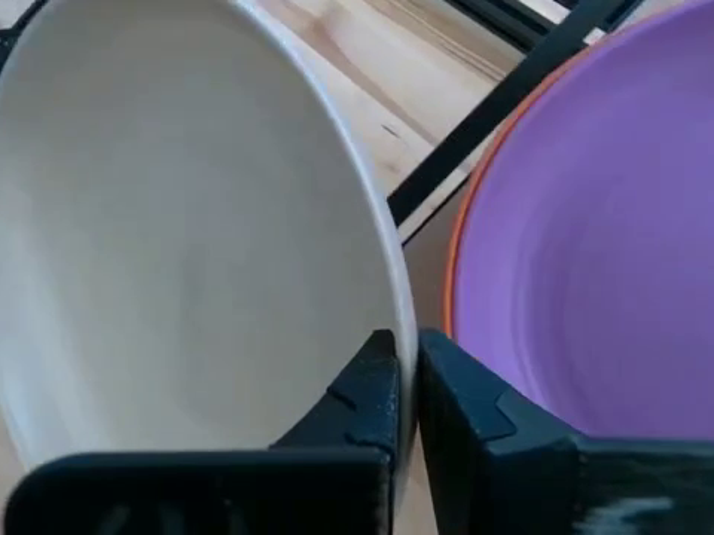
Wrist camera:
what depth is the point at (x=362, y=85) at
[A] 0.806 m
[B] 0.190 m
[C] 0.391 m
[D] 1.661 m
C
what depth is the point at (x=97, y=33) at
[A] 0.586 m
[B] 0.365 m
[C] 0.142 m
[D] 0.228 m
C
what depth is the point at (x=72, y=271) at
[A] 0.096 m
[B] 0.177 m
B
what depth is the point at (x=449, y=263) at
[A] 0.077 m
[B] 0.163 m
B
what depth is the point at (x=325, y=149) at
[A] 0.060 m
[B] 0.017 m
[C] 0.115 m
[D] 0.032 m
C
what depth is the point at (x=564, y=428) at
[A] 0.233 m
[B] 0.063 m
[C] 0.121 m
B
